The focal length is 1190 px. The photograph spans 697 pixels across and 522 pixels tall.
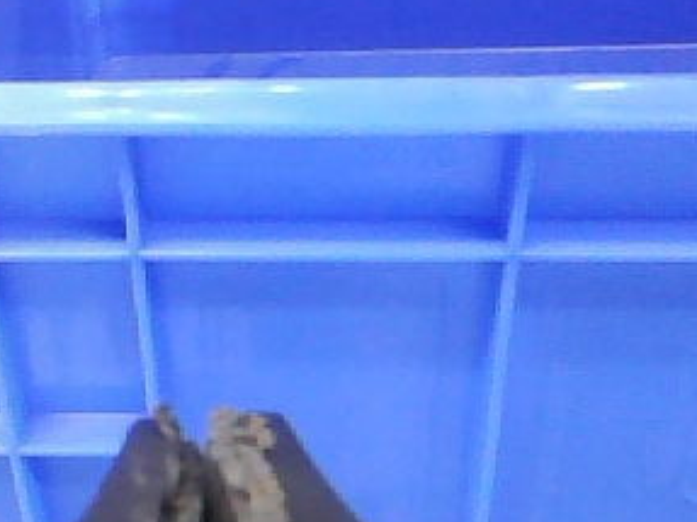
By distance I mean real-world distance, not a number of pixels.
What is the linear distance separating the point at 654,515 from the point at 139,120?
13.9 centimetres

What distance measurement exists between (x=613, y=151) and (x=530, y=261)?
0.076 ft

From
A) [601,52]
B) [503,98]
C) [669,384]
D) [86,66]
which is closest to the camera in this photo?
[503,98]

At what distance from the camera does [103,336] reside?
8.77 inches

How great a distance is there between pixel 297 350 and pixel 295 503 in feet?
0.43

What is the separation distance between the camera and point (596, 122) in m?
0.19

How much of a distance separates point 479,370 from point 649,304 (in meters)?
0.03

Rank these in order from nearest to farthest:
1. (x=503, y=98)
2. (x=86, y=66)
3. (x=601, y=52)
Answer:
(x=503, y=98) → (x=86, y=66) → (x=601, y=52)

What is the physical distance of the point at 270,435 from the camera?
0.11 metres

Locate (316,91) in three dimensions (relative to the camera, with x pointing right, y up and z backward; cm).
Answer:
(-0.5, 2.7, -19.1)

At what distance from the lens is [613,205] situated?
0.674ft

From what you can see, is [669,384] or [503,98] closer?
[503,98]

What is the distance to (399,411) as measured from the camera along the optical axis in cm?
23.7

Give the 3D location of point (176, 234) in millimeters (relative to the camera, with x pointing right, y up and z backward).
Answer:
(-30, 5, -206)

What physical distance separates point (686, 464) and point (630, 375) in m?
0.03

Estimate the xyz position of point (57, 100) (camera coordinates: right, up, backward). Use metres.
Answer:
(-0.047, 0.026, -0.189)

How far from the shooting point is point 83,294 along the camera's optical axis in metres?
0.21

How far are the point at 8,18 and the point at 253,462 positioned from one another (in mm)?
305

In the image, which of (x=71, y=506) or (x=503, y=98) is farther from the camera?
(x=71, y=506)

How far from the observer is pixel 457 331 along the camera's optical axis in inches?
8.76

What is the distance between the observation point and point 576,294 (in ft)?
0.71

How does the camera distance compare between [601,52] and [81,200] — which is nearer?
[81,200]

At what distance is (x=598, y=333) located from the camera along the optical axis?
223mm
